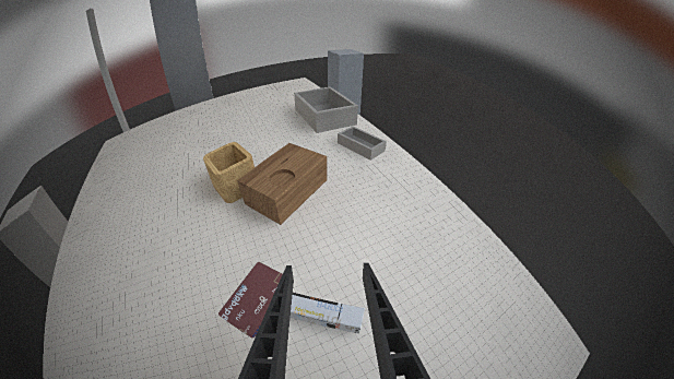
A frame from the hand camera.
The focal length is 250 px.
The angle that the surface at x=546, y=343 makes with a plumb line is 90 deg.
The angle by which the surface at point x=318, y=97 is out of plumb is 0 deg.
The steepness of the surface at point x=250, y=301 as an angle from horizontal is 0 deg.
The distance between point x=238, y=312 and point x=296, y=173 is 8 inches.
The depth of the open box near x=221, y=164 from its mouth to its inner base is 2 inches.
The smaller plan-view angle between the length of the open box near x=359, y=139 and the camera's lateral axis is 44 deg.
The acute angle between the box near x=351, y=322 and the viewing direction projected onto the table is 78 deg.
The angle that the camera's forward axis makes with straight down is 48 deg.
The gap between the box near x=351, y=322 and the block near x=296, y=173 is 4 inches.
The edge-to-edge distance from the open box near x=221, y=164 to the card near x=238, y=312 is 5 inches.
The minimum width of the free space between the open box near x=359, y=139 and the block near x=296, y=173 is 4 inches.
